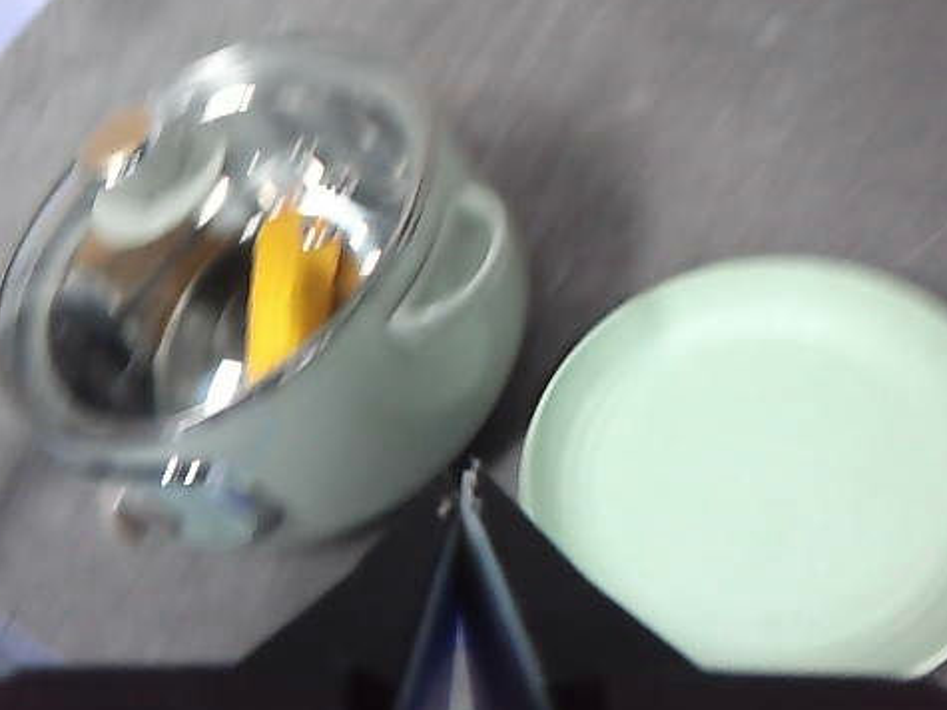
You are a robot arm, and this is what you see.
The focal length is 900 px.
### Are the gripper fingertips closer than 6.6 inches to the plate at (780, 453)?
No

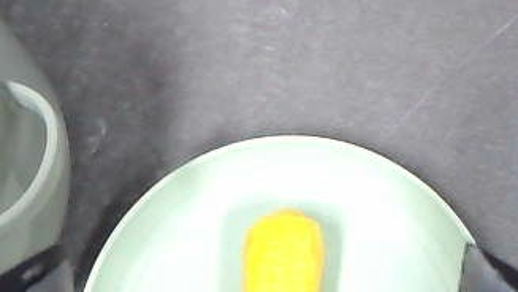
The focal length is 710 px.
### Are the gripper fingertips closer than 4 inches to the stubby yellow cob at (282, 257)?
No

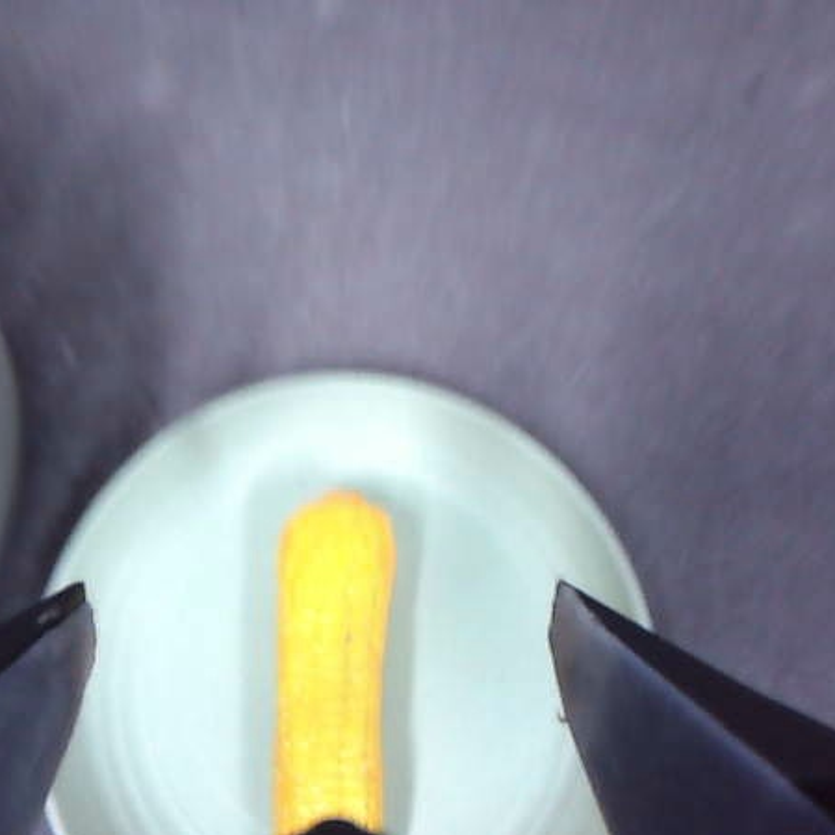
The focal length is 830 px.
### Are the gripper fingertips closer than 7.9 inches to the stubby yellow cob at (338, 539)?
Yes

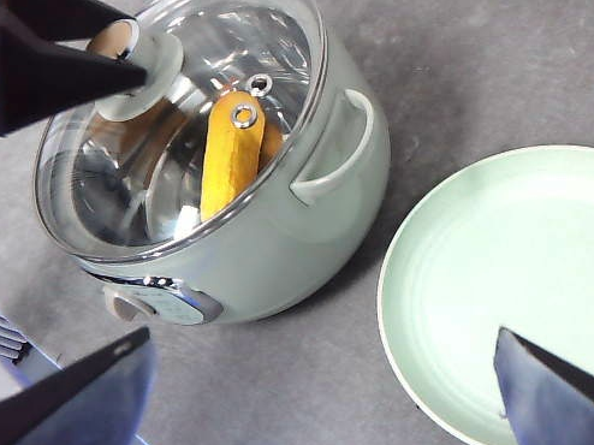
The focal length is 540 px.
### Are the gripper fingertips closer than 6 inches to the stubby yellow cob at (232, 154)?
No

